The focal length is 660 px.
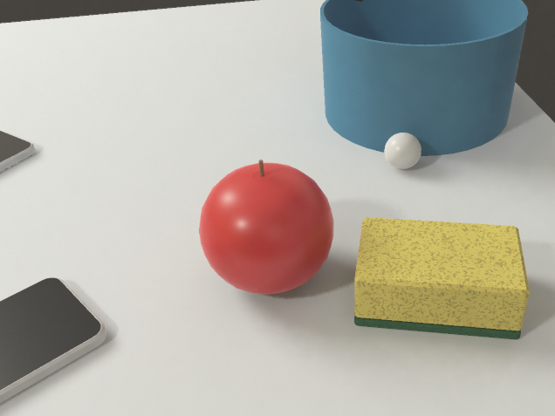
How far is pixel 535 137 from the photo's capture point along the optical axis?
1.805ft

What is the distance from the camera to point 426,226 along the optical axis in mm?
399

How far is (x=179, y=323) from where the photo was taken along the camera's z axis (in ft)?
1.302

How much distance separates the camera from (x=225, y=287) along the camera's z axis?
1.381 feet

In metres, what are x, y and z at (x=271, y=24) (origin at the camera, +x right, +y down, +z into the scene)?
(-0.007, -0.225, 0.808)

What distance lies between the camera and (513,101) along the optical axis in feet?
1.986

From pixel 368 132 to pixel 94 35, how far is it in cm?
43.1

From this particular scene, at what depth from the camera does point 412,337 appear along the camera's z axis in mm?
375

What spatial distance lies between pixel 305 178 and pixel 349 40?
6.55 inches

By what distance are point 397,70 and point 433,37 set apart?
168 millimetres

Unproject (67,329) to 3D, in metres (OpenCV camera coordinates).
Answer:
(-0.123, 0.071, 0.388)

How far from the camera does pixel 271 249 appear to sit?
36.7cm

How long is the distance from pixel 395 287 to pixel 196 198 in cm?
19.9

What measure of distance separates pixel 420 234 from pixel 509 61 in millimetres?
202

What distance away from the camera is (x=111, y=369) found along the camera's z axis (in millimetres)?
371

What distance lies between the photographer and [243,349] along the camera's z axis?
377 millimetres

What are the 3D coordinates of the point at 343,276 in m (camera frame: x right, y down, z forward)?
(0.042, 0.044, 0.423)

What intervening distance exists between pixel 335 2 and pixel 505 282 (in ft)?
1.094
